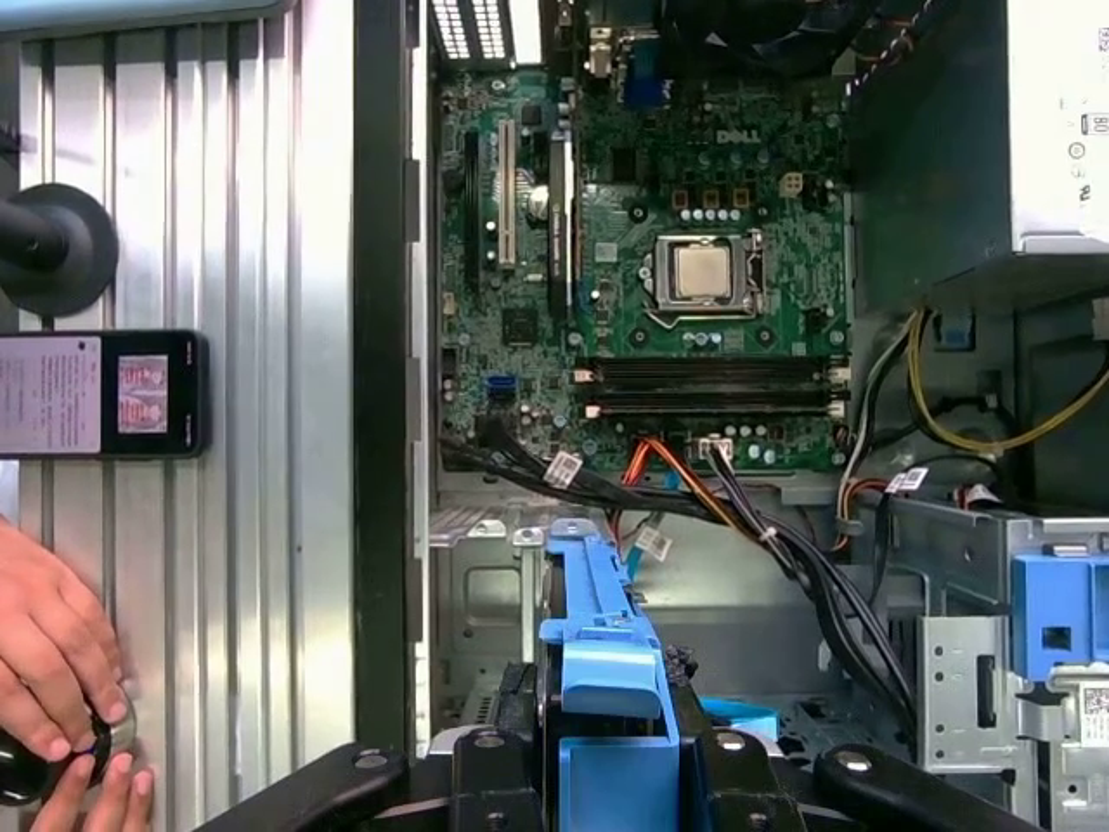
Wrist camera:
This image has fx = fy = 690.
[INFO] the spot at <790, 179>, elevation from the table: 0.022 meters
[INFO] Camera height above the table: 0.425 meters
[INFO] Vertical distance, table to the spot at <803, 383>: 0.019 meters
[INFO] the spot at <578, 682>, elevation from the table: 0.309 meters
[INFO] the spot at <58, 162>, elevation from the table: 0.000 meters
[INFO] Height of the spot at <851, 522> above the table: 0.044 meters
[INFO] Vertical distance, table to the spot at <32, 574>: 0.027 meters
